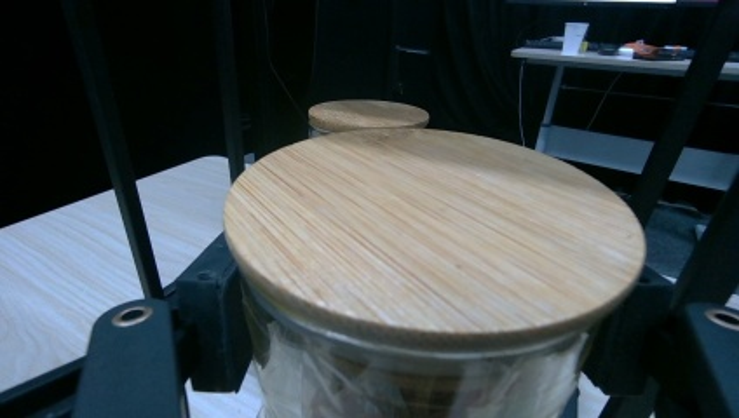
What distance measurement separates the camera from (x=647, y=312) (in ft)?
0.228

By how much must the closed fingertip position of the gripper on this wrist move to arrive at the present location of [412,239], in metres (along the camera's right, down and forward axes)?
(-0.002, -0.001, -0.049)

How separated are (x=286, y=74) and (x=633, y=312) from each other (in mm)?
1826

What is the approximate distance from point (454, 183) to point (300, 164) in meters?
0.035

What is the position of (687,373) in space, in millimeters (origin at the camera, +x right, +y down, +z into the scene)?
(51, 26, 60)

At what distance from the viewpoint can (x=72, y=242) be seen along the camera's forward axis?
0.383 meters

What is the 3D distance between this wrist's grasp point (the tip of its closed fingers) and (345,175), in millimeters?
35

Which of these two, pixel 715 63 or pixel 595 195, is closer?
pixel 595 195

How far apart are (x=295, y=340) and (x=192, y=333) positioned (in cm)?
2.5

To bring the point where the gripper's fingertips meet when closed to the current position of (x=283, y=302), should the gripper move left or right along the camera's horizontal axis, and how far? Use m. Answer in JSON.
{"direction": "left", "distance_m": 0.021}

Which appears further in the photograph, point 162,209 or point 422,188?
point 162,209

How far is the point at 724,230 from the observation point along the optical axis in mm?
102

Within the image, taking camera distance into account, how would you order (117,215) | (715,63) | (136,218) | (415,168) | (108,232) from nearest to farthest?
(415,168) < (715,63) < (136,218) < (108,232) < (117,215)

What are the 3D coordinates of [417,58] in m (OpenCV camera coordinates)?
(0.205, -0.634, 1.594)

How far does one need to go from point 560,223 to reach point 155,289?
293mm

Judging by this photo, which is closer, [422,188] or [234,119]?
[422,188]

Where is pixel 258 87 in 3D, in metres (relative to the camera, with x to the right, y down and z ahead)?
(-0.430, -0.472, 1.478)

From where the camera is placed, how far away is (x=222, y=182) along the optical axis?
0.530 meters

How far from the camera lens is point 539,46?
1.488 m

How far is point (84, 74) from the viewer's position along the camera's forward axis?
0.207 m

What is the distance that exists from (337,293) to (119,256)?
0.397 meters

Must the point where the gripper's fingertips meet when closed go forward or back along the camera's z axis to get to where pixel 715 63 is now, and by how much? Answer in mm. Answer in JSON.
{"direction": "forward", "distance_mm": 49}

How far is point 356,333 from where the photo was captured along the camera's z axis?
0.162 feet

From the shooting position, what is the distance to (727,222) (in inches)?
3.97

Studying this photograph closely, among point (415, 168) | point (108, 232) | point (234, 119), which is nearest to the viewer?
point (415, 168)

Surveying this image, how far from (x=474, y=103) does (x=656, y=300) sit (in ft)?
6.832

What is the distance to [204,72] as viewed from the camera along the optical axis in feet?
4.759
